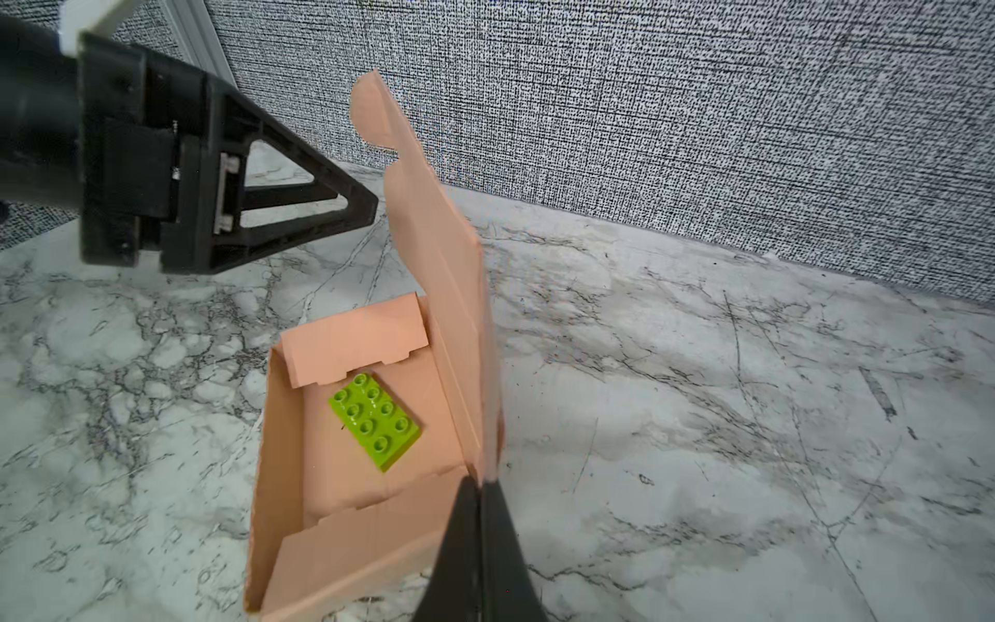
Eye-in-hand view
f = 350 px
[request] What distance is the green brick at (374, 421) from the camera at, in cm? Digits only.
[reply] 22.8
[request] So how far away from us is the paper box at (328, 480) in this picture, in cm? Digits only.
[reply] 21.4
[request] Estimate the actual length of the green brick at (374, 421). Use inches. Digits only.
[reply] 2.4
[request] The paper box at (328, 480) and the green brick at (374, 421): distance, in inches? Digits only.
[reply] 1.6
